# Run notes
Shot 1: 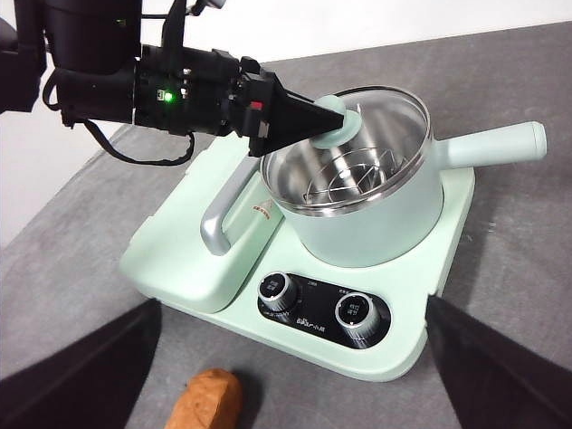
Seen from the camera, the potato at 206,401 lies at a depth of 36.7 cm.
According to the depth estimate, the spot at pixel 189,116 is 30.6 cm from the camera.
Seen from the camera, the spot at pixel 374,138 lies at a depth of 37.2 cm.
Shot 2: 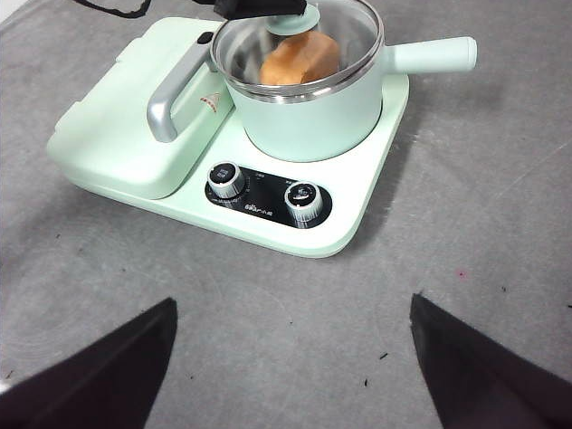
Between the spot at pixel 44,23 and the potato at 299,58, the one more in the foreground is the potato at 299,58.
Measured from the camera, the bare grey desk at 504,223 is 39.8 cm away.
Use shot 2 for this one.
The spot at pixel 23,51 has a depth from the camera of 74.3 cm.
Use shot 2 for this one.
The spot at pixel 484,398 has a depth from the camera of 8.3 cm.
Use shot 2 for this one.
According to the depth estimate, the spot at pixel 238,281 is 41.6 cm from the camera.
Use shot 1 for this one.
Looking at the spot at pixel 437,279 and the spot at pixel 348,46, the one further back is the spot at pixel 348,46.
